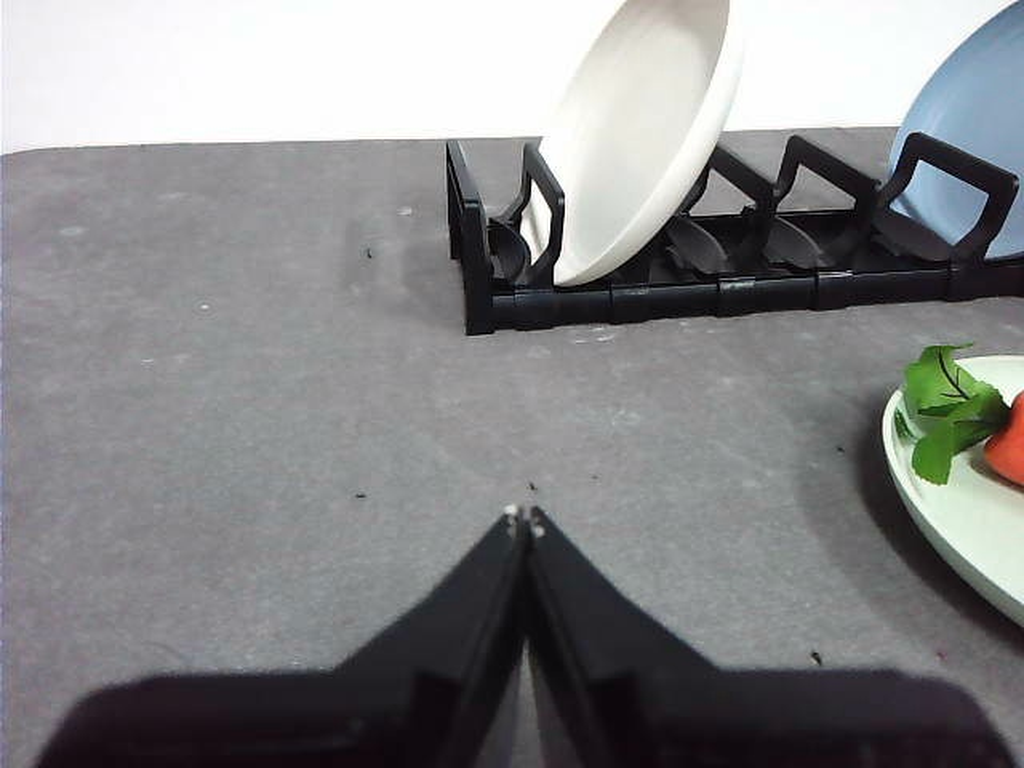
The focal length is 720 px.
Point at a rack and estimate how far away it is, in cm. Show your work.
Location: (756, 260)
Edges: (734, 154), (736, 314)
Span in the image = √((736 - 734)² + (314 - 154)²) = 160 px
Actual span ≈ 10.3 cm
Depth = focal length × actual span / span in the image = 720 × 10.3 / 160 = 46.4 cm
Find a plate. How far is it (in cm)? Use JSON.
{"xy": [968, 516], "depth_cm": 30.2}
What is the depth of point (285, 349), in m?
0.397
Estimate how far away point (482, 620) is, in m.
0.089
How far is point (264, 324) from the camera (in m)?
0.418
